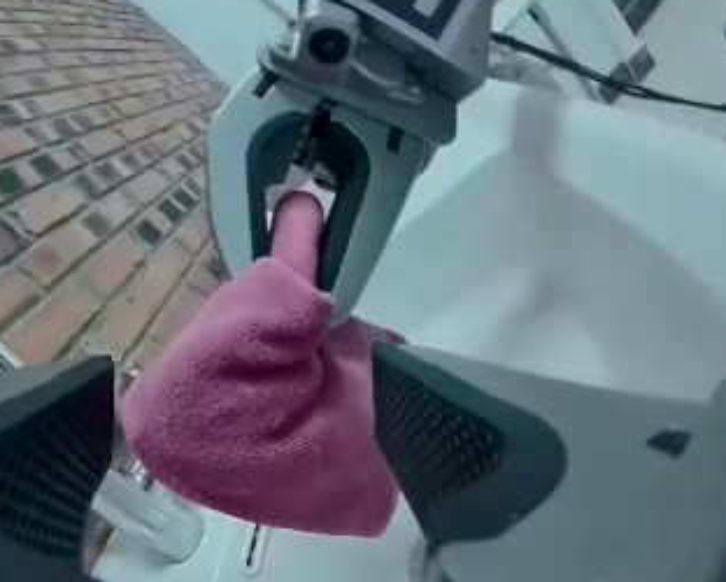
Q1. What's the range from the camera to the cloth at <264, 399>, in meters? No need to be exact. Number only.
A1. 0.11

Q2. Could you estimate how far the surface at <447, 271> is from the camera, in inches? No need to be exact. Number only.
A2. 16

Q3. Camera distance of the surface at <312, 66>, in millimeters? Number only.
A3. 130

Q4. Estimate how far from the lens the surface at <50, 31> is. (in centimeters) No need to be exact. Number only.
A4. 43

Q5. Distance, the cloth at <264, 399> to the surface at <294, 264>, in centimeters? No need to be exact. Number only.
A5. 5

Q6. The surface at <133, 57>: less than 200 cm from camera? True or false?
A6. true

